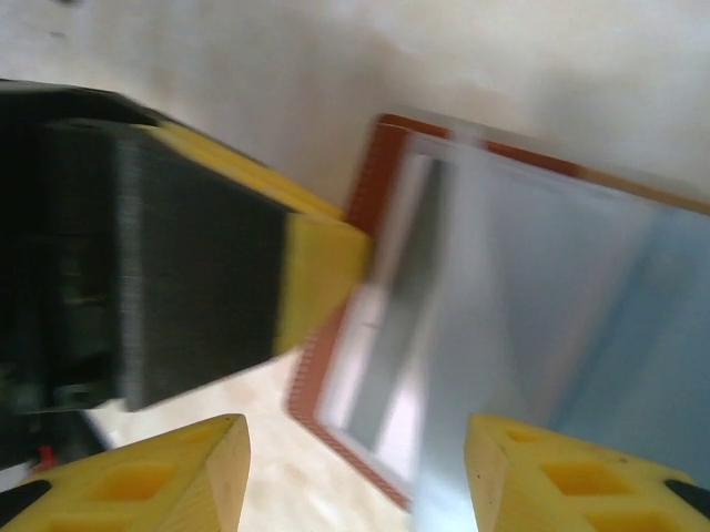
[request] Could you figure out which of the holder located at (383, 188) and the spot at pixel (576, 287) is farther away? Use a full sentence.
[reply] Of the holder located at (383, 188) and the spot at pixel (576, 287), the more remote from the camera is the holder located at (383, 188).
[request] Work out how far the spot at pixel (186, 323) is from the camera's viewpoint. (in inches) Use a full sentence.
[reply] Looking through the camera, the spot at pixel (186, 323) is about 3.6 in away.
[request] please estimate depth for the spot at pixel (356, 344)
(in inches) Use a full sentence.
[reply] The spot at pixel (356, 344) appears at a camera distance of 5.4 in.
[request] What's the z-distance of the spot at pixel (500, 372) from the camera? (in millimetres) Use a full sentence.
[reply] From where the picture was taken, the spot at pixel (500, 372) is about 107 mm away.
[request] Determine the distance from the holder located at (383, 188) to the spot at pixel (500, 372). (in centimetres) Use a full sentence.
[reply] Between the holder located at (383, 188) and the spot at pixel (500, 372), the distance is 5.8 cm.
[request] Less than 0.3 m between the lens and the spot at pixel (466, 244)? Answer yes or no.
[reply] Yes.
